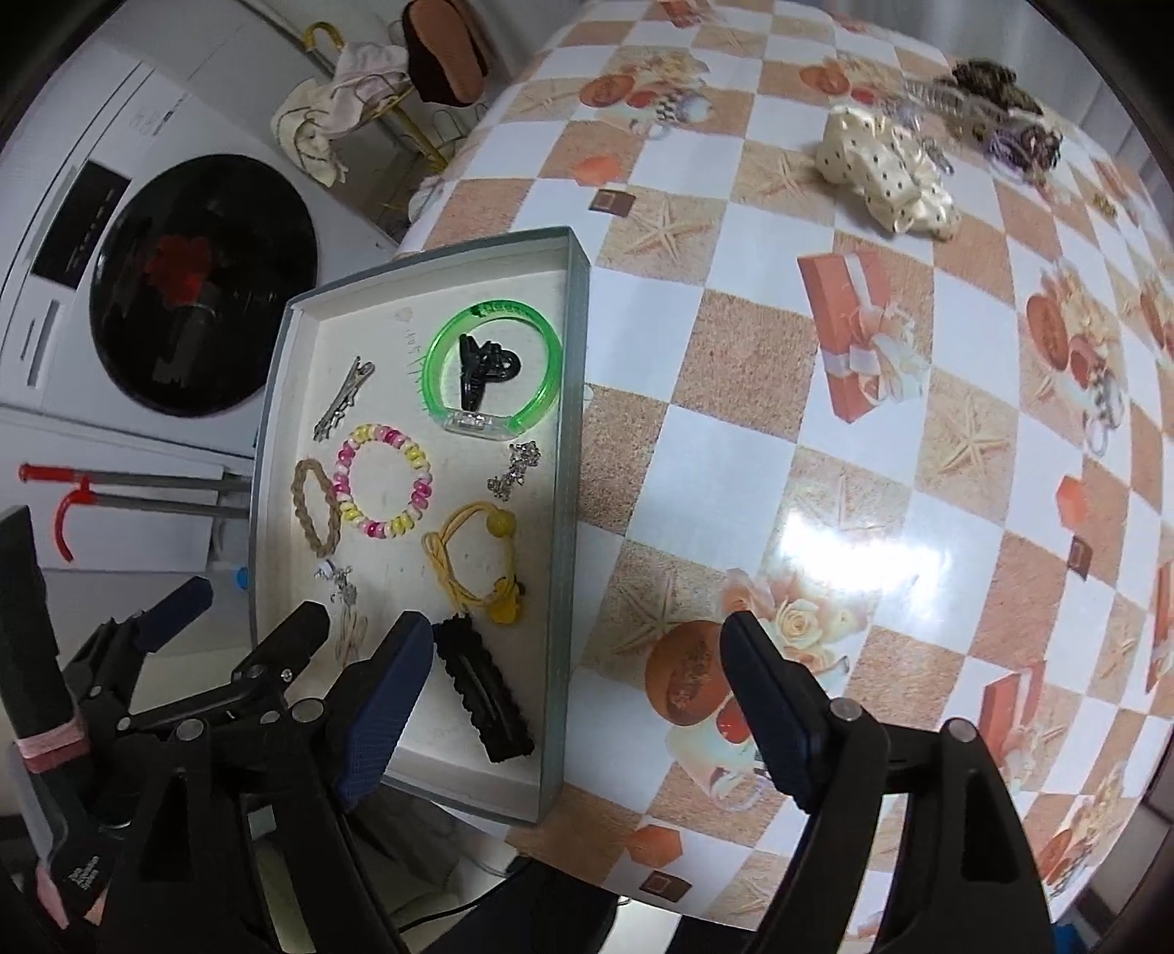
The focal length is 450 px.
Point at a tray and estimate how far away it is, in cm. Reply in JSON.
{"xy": [385, 312], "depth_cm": 26.0}
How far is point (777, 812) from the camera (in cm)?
17.3
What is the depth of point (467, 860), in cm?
80.1
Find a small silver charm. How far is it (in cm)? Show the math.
Pixel: (523, 455)
Opposite edges: (497, 497), (531, 441)
Size in pixels = √((531 − 497)² + (497 − 441)²) = 66 px
Actual size ≈ 3.3 cm
Depth = focal length × actual size / size in pixels = 450 × 3.3 / 66 = 22.5 cm
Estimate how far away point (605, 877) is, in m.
0.19
